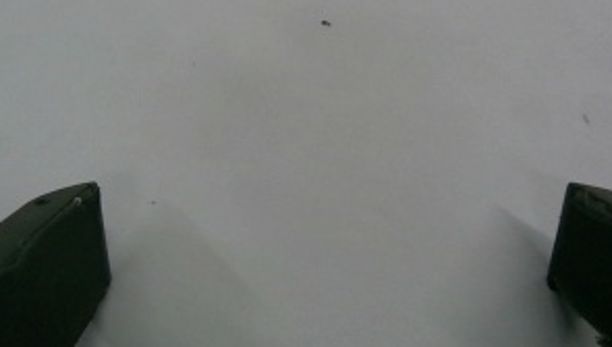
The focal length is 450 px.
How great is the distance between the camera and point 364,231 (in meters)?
0.102

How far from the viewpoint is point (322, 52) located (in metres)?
0.123

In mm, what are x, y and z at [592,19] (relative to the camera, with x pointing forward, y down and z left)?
(131, -44, -82)

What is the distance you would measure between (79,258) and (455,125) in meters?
0.089

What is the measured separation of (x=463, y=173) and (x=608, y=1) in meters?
0.076

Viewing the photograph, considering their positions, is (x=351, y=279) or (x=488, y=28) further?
(x=488, y=28)

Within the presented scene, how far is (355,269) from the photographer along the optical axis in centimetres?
9.8

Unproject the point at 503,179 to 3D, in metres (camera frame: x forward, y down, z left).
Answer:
(0.108, 0.001, -0.046)

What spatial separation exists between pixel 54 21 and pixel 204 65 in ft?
0.154

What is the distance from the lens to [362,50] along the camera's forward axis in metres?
0.124

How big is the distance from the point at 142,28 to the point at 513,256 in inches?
4.41

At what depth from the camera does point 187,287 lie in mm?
95

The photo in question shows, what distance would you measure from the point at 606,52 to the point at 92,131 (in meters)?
0.138

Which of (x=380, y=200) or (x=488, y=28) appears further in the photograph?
(x=488, y=28)

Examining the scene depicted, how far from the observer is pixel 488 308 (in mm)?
95

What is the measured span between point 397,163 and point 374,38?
1.53 inches

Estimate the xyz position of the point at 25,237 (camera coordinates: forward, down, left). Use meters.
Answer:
(0.062, 0.009, 0.040)

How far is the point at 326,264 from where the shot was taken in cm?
9.8

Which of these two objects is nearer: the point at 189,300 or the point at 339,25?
the point at 189,300

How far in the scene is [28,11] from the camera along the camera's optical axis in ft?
0.416

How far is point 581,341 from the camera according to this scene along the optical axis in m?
0.093
